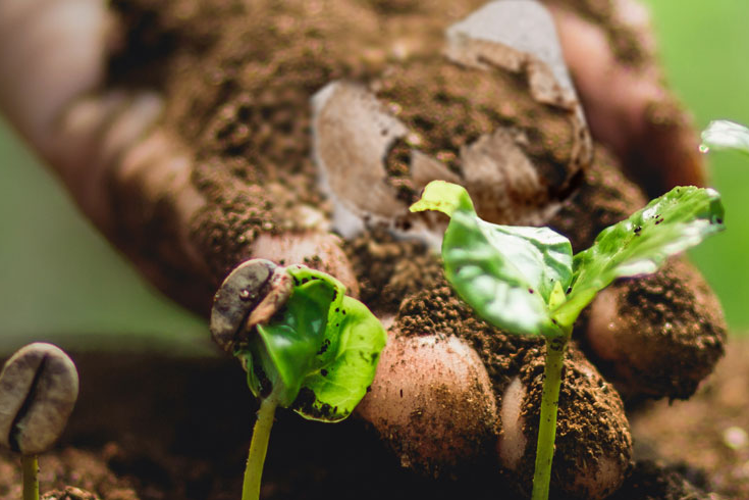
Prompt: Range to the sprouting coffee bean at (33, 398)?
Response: approximately 7.7 inches

